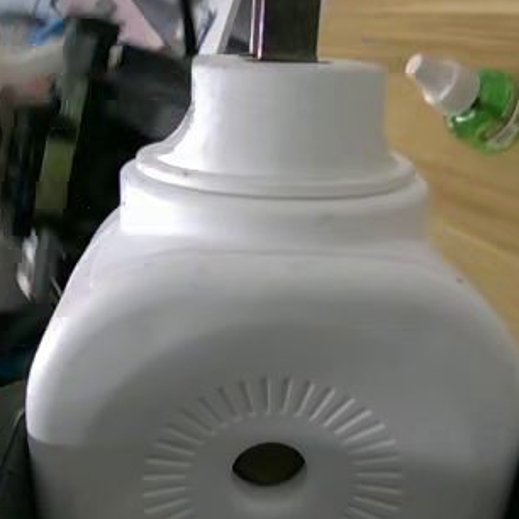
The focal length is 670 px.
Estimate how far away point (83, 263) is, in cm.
8.3
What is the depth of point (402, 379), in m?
0.069
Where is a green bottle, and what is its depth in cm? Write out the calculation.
Position in the image: (487, 106)
Endpoints: (446, 116), (493, 69)
Size in the image = sqrt((493 - 446)**2 + (116 - 69)**2) = 66 px
Physical size ~ 3.6 cm
Depth = focal length * physical size / size in the image = 670 * 3.6 / 66 = 36.5 cm
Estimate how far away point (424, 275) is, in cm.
6.8
